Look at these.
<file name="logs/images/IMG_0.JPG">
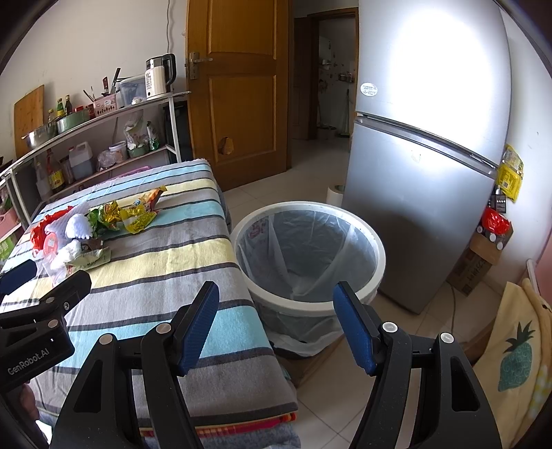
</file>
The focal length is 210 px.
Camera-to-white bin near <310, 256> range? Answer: The camera is 0.461 meters from the white bin near <310, 256>.
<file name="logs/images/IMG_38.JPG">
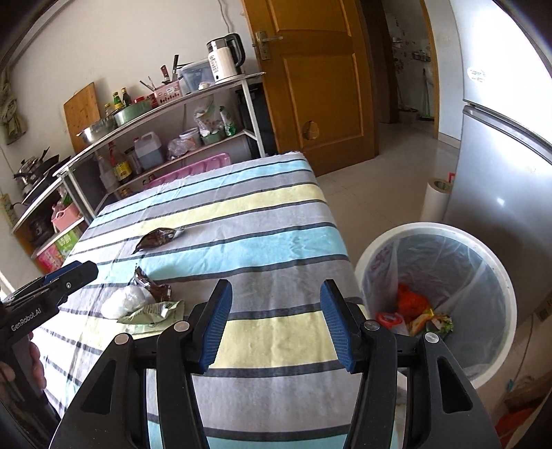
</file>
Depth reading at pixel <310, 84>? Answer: Roughly 0.991 meters from the viewpoint.
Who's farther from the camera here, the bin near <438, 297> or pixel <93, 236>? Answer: Looks like pixel <93, 236>.
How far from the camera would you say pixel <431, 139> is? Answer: The depth is 1.664 meters.
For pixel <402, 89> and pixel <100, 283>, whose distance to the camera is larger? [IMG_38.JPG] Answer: Looks like pixel <402, 89>.
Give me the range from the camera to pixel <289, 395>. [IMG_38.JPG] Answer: I'd estimate 0.114 meters.
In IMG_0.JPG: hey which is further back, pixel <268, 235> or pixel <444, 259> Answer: It would be pixel <444, 259>.
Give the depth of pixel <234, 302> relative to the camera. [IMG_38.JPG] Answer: Roughly 0.184 meters from the viewpoint.
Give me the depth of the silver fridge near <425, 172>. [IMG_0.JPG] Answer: Roughly 0.457 meters from the viewpoint.
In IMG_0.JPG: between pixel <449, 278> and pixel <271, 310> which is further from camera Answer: Probably pixel <449, 278>.
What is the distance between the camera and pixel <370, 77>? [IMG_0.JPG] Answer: Estimated at 0.459 meters.
